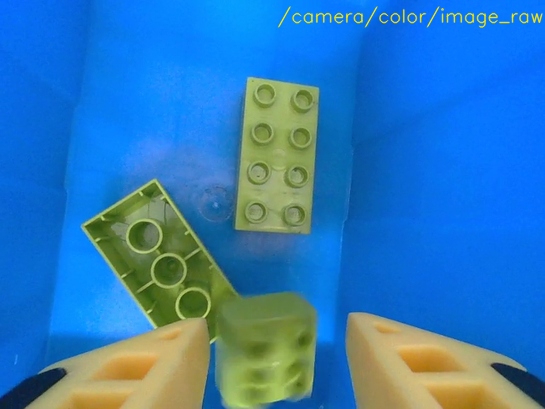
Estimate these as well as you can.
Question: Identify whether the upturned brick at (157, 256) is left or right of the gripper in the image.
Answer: left

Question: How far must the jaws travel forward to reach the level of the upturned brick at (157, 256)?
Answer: ~0.041 metres

